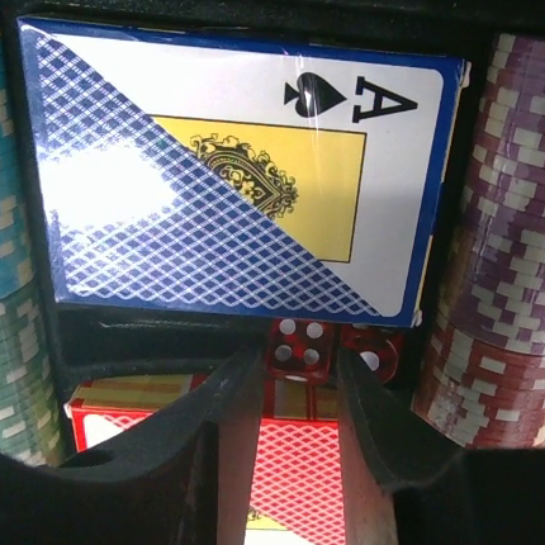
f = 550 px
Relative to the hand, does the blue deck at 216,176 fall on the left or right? left
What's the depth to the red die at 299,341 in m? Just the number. 0.153
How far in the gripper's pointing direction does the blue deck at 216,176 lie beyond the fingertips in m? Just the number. 0.016
